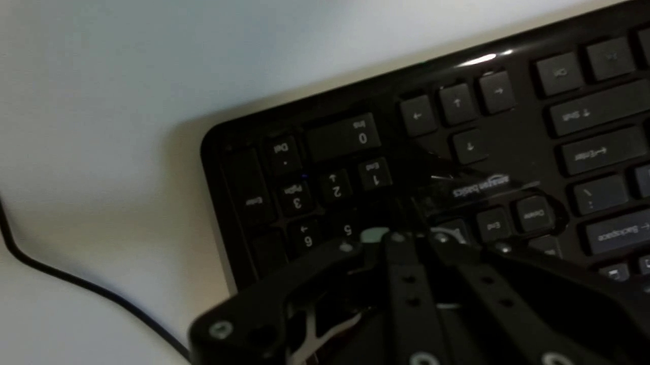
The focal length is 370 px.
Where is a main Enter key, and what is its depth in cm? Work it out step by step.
Position in the image: (604, 151)
Edges: (600, 135), (608, 165)
Span in the image = sqrt((608 - 600)**2 + (165 - 135)**2) = 31 px
True span ~ 1.4 cm
Depth = focal length * true span / span in the image = 370 * 1.4 / 31 = 16.7 cm
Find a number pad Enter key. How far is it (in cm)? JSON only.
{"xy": [251, 187], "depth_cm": 17.4}
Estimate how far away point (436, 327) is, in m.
0.078
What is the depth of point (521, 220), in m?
0.170
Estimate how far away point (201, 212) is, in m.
0.193
